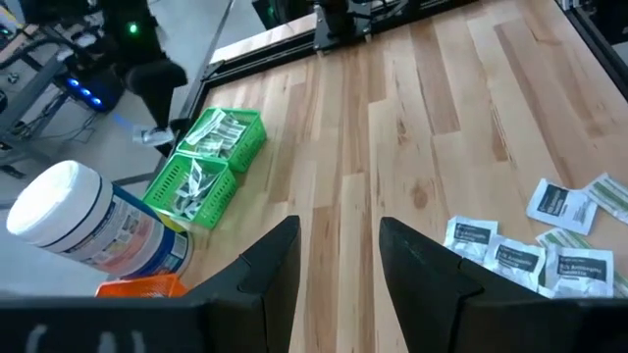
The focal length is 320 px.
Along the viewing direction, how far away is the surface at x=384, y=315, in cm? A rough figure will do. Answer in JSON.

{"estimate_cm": 35}

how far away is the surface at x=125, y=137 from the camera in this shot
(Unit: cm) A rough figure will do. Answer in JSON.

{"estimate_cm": 277}

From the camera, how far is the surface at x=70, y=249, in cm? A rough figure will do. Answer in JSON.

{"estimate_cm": 38}

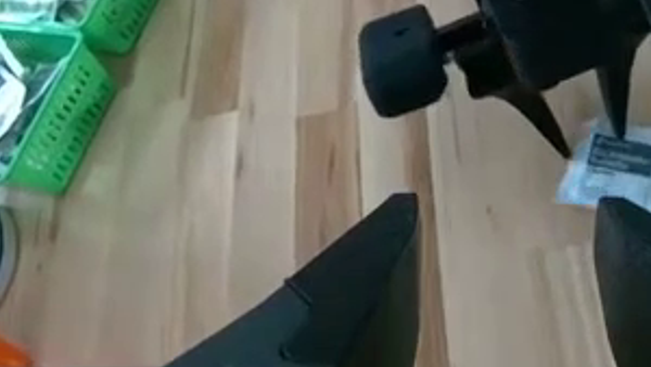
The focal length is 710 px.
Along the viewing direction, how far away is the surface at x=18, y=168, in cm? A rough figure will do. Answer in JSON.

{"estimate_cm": 49}

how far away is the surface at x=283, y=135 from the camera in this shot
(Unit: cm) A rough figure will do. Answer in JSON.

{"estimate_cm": 47}

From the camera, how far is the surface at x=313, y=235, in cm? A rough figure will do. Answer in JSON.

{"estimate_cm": 43}

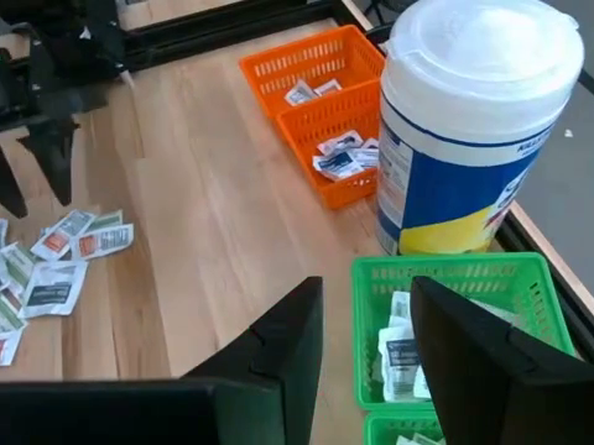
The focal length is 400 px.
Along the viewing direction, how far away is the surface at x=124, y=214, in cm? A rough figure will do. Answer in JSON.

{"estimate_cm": 44}

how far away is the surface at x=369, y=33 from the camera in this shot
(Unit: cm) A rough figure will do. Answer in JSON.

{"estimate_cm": 51}

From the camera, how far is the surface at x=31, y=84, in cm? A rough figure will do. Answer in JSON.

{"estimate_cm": 55}

